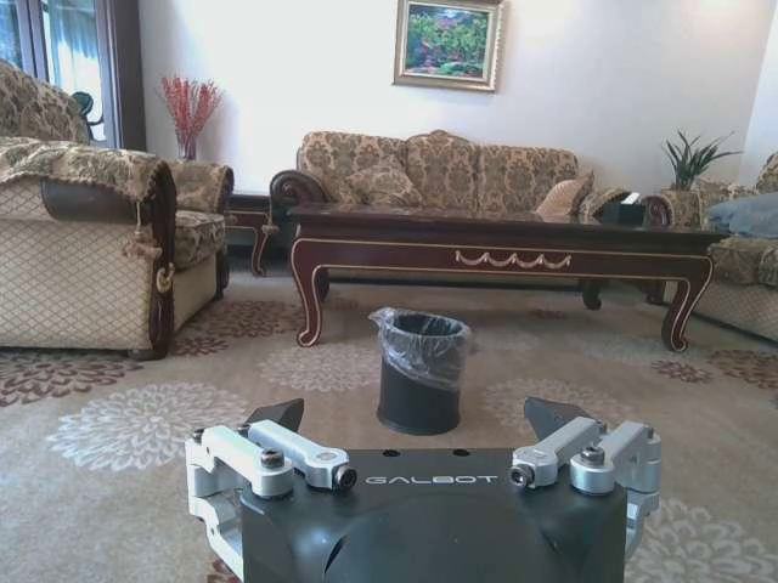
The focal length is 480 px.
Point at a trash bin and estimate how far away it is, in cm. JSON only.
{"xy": [422, 345], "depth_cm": 115.0}
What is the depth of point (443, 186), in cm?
347.0
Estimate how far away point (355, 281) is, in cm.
296.6
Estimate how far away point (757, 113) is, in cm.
386.9
